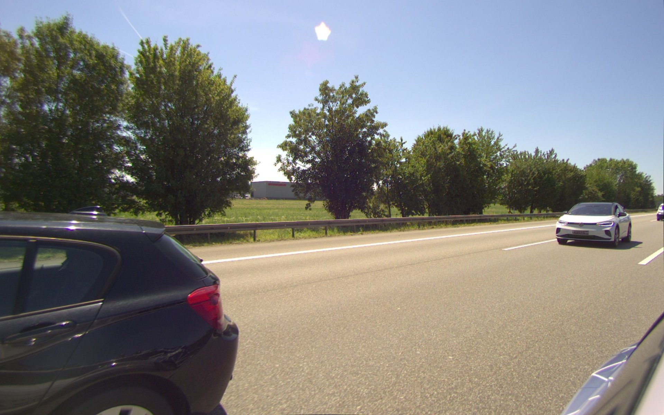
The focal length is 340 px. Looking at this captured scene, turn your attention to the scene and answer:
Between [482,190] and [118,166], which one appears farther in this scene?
[482,190]

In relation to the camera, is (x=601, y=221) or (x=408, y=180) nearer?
(x=601, y=221)

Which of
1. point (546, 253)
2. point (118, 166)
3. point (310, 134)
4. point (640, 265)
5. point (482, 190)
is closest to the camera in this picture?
point (640, 265)

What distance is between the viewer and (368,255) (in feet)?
32.0

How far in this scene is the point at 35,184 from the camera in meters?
12.4

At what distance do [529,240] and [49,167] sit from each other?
1860 cm

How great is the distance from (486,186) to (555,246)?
93.9 feet

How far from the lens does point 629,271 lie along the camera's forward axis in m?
7.54

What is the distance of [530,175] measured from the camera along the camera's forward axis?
4626 cm

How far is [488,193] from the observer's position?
3964 cm

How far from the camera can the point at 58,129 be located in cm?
1318

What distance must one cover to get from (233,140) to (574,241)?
631 inches

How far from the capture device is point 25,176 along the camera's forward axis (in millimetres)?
12158

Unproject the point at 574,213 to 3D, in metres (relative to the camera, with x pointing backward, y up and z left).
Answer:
(-13.47, -0.39, -9.68)

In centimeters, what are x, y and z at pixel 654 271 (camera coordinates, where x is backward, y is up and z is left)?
(-739, -141, -705)

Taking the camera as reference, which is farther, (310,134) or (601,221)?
(310,134)

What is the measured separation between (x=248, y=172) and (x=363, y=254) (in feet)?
37.9

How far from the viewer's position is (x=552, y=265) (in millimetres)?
8272

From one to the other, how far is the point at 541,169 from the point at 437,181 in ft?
87.5

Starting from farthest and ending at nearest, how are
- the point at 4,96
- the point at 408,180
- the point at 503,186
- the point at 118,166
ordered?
1. the point at 503,186
2. the point at 408,180
3. the point at 118,166
4. the point at 4,96

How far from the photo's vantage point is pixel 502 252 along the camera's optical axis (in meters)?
10.5

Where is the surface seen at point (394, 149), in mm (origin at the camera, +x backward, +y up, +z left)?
(-30837, 4694, -6020)

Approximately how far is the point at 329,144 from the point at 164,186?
11575 mm
